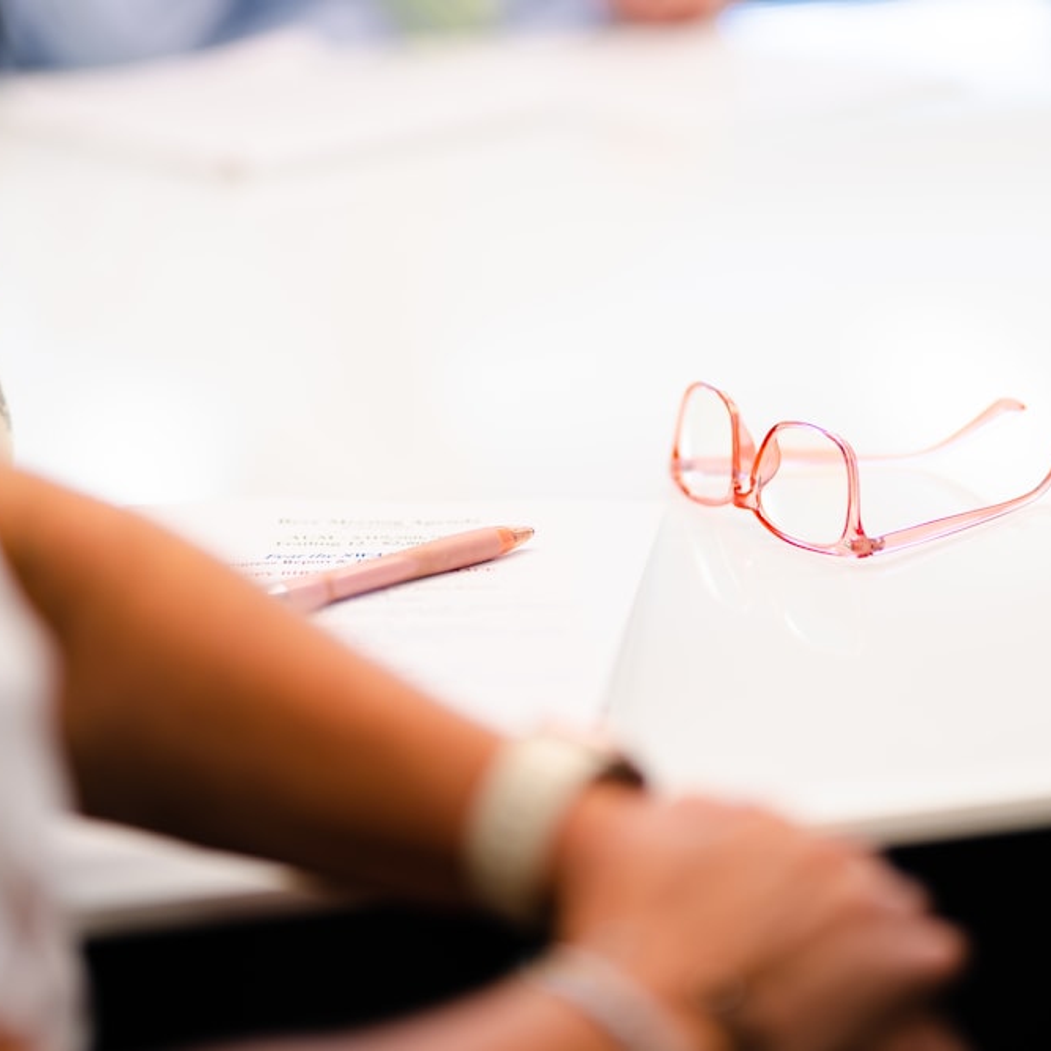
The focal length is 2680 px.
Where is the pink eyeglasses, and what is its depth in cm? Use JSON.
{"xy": [815, 475], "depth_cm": 88.0}
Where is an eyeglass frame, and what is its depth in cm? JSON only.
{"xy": [851, 459], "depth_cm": 81.9}
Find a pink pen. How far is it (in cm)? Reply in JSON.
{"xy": [399, 568], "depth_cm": 79.2}
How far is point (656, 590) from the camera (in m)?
0.798
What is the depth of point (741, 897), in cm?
64.6
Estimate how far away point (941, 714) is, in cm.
72.6
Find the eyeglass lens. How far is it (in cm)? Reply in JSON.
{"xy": [804, 484], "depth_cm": 87.3}
